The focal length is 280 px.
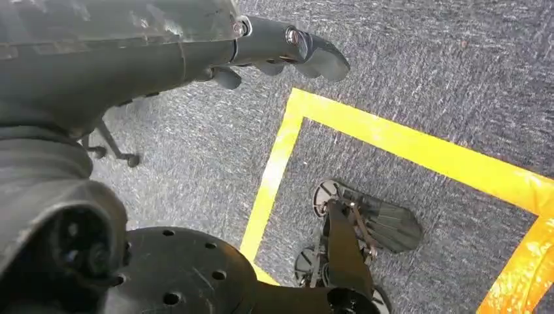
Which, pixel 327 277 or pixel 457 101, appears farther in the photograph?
pixel 457 101

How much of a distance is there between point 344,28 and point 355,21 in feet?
0.080

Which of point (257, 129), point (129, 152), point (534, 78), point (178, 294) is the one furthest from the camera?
point (129, 152)

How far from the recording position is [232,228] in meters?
0.830

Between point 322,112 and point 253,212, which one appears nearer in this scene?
point 322,112

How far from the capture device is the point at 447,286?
1.611ft

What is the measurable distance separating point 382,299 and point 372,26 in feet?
1.793

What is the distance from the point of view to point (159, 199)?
41.54 inches

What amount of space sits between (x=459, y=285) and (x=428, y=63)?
1.299ft

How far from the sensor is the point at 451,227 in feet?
1.594

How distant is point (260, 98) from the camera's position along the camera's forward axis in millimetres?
741

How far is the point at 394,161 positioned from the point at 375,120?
0.088 m

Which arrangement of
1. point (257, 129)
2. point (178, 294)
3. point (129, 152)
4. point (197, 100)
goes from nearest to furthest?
1. point (178, 294)
2. point (257, 129)
3. point (197, 100)
4. point (129, 152)

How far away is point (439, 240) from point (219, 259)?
46.3 centimetres

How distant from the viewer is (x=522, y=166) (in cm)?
42.8

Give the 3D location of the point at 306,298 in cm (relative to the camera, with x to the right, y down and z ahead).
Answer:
(2.0, 11.5, 22.8)

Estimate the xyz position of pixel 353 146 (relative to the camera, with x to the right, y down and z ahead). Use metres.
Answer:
(0.150, -0.026, 0.591)

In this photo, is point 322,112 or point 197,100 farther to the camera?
point 197,100

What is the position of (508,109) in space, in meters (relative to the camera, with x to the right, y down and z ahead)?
(0.357, -0.077, 0.435)

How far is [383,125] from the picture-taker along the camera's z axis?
552mm

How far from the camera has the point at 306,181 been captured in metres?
0.666

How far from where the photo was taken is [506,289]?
0.441m

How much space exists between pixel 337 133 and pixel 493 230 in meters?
0.325
